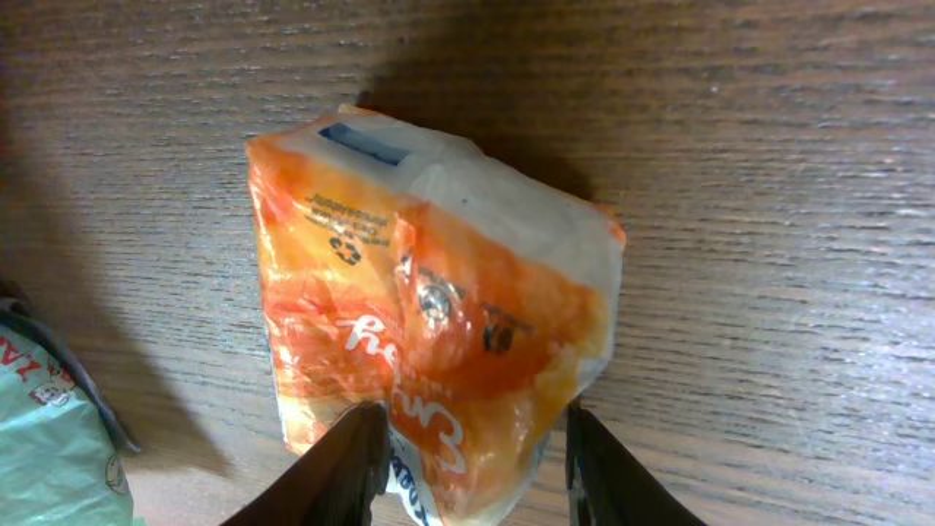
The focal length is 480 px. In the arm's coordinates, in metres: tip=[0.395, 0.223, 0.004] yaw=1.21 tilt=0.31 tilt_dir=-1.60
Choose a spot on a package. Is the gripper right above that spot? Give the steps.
Package: pixel (440, 268)
Going straight down, the gripper lands at: (462, 435)
Gap right in the image ≈ 0.001 m
Gap up in the image ≈ 0.048 m
Image right, in the arm's axes = (cos(yaw), sin(yaw)) = (cos(1.21), sin(1.21)) = (0.353, 0.936)
Image up, in the arm's axes = (-sin(yaw), cos(yaw)) = (-0.936, 0.353)
Move = gap right × image right + gap up × image up = 0.001 × (0.353, 0.936) + 0.048 × (-0.936, 0.353) = (-0.045, 0.018) m
Goal = tip + move = (0.395, 0.223) + (-0.045, 0.018) = (0.350, 0.241) m
Distance to move = √((-0.045)² + 0.018²) = 0.048 m
Lined up (within 0.02 m)? 0.048 ≥ 0.02, so no
